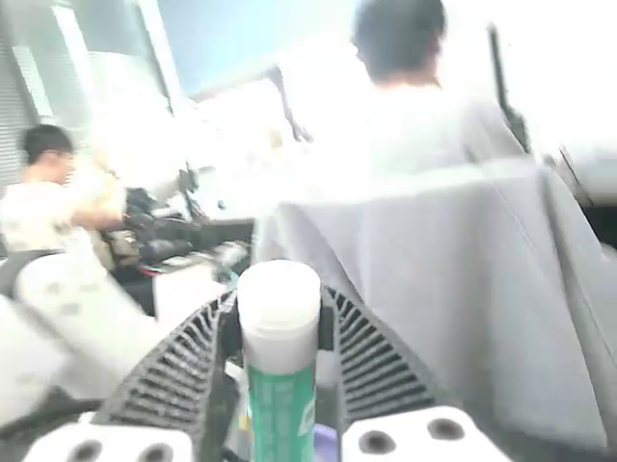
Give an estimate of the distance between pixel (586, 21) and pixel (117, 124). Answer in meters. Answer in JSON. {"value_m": 2.51}
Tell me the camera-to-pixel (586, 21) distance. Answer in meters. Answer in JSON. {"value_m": 1.49}
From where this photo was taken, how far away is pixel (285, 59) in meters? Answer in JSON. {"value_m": 2.42}
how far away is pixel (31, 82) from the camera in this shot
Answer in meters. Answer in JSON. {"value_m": 2.59}
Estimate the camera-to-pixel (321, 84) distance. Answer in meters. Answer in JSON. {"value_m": 2.33}
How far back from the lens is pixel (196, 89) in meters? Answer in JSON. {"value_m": 2.80}
